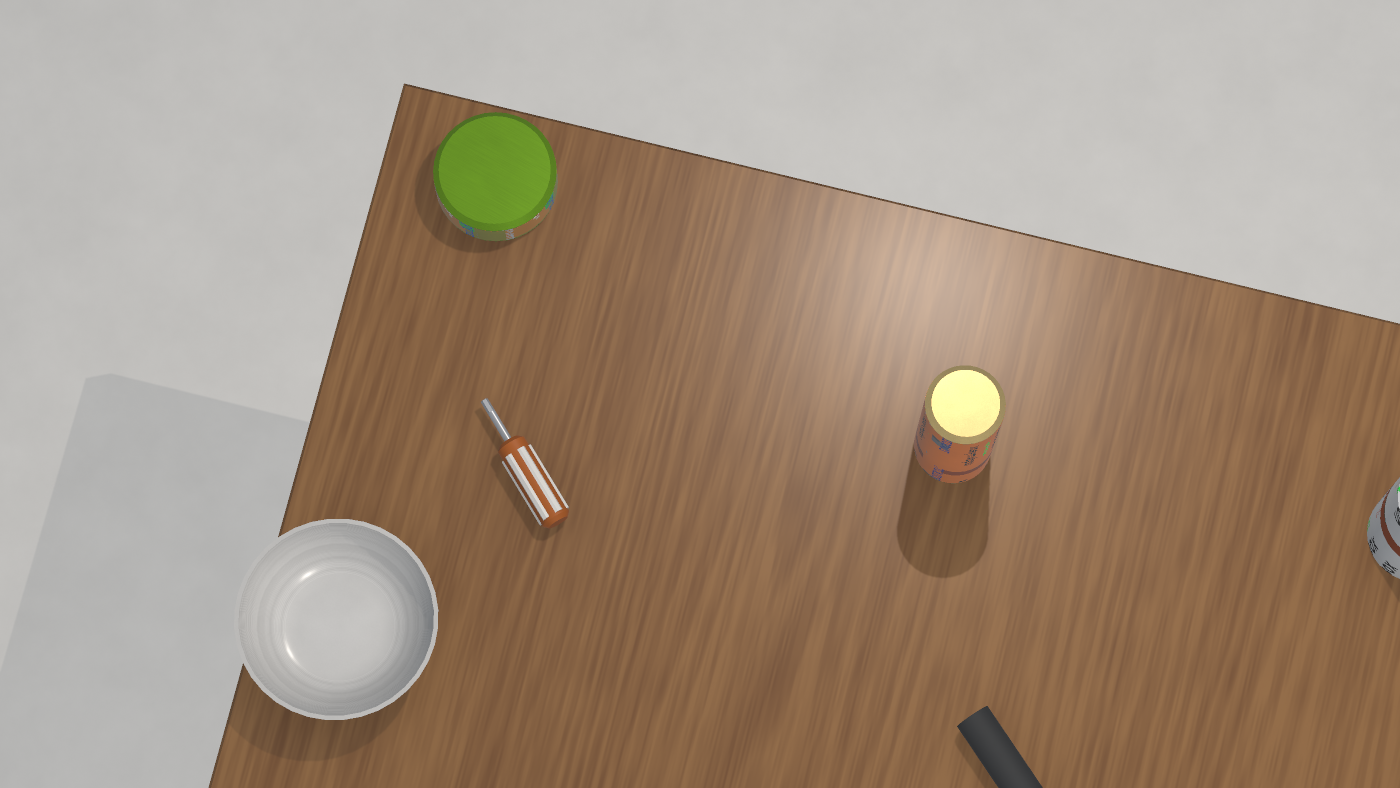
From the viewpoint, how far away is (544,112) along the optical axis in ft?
11.572

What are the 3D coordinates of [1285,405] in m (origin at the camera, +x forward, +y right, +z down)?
(2.811, 0.403, 0.008)

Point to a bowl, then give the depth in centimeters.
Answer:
[336,619], 277.0 centimeters

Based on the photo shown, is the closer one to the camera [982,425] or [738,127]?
[982,425]

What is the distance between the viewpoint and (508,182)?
2.807 m

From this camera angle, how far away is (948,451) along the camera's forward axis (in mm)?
2701

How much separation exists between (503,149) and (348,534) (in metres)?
0.287

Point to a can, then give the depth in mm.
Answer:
(495, 176), 2808 mm

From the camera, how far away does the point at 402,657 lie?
9.042 ft

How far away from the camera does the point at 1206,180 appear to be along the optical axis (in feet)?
11.538

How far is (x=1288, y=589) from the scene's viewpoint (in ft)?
9.129

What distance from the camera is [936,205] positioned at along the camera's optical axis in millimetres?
3510

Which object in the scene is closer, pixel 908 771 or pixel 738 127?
pixel 908 771

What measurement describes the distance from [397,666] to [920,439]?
1.259 feet

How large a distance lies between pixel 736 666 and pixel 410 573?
0.752ft

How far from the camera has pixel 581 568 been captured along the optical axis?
2783mm

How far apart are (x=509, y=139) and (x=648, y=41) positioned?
74.4 centimetres

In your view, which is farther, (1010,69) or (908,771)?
(1010,69)

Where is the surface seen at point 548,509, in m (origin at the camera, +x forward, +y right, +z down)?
(2.770, -0.103, 0.078)
